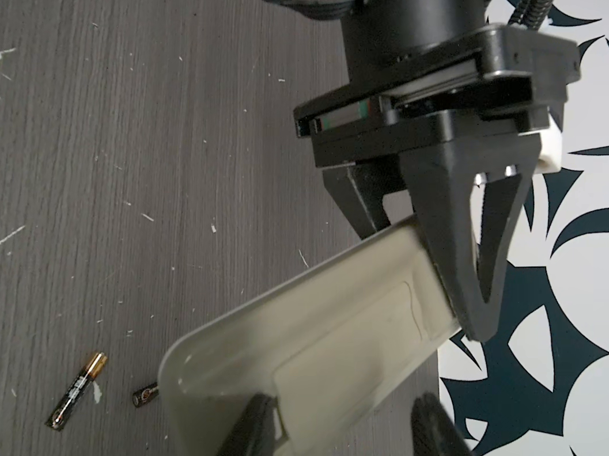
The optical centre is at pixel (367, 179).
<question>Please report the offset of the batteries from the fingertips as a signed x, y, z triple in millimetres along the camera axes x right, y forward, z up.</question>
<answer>(-168, 149, -67)</answer>
